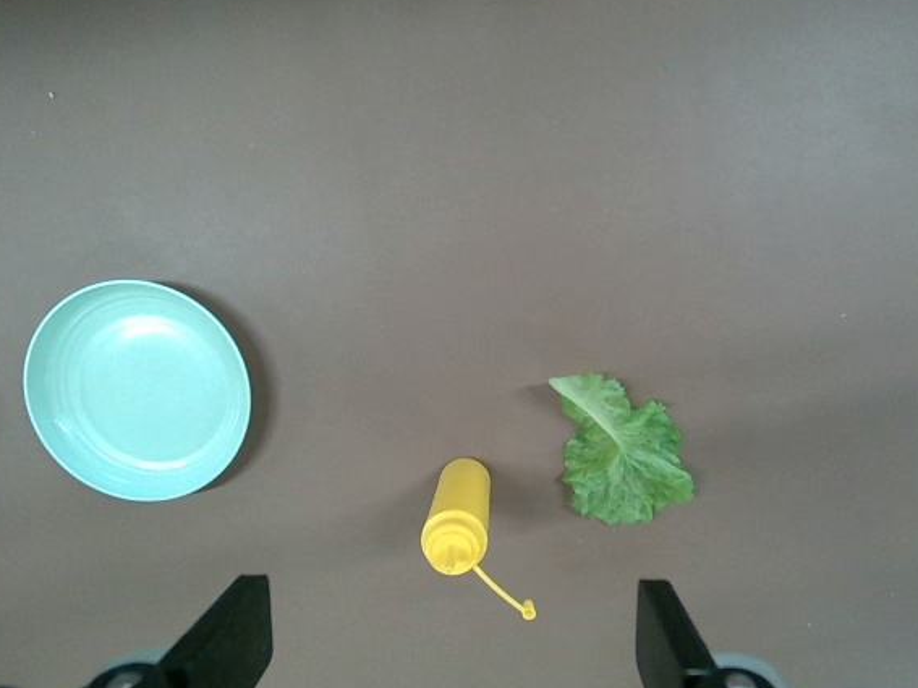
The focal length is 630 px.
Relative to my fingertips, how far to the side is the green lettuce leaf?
Right 126 millimeters.
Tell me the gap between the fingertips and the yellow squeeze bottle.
292 millimeters.
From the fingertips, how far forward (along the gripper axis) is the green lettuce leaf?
396 millimeters.
